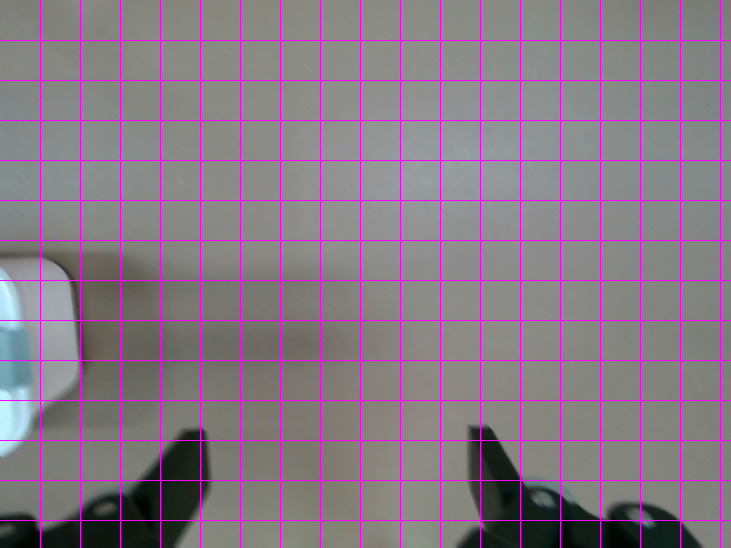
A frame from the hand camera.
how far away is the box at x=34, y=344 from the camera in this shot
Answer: 0.509 meters.
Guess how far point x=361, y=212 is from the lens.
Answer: 0.587 meters.
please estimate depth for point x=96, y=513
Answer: 0.103 meters.
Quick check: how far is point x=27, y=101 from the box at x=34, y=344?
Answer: 0.318 meters.
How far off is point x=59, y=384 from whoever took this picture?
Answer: 0.563 meters.
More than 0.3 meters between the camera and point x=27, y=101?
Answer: Yep.
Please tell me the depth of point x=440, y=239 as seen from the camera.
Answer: 0.592 meters.
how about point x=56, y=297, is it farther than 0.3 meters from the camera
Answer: Yep.
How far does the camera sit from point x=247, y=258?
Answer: 0.599 meters.
